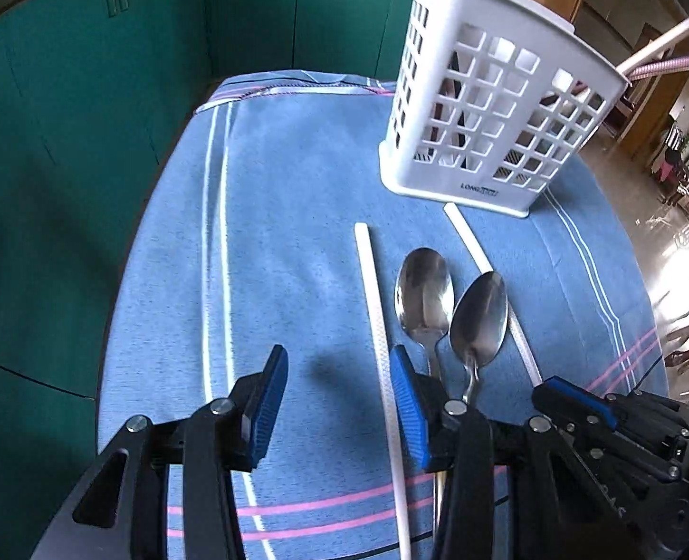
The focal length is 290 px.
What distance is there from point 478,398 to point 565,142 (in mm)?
179

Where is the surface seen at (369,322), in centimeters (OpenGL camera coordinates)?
(1.4, -2.3, -15.8)

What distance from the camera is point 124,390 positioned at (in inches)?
4.65

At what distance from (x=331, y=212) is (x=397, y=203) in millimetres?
49

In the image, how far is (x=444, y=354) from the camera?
6.15 inches

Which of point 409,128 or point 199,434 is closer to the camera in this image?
point 199,434

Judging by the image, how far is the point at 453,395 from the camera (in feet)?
0.475

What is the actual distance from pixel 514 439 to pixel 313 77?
363 mm

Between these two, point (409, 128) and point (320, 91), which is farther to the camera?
point (320, 91)

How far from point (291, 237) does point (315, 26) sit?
4.599 ft

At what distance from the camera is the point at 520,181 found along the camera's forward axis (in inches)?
7.31

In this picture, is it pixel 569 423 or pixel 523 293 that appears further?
pixel 523 293

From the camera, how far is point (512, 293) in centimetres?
18.3

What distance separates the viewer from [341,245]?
18.0cm

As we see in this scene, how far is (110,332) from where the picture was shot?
0.132m

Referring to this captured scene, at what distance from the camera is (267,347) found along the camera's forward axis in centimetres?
14.4

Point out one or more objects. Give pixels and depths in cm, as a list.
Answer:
- basket (495, 119): 14.1 cm
- spoons (426, 290): 16.0 cm

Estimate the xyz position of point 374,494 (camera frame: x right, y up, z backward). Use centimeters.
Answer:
(1.5, -10.5, -11.5)
